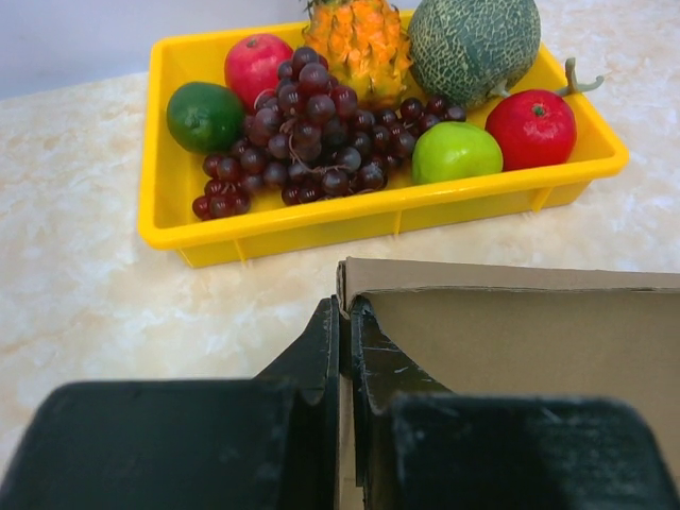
Q: Told to pick the object farther left in the photo, which should the robot choose: the red apple located at (253, 61) or the green apple located at (452, 151)?
A: the red apple
Q: Does the right half of the photo contain more or less of the green apple located at (452, 151) than the left half?
A: more
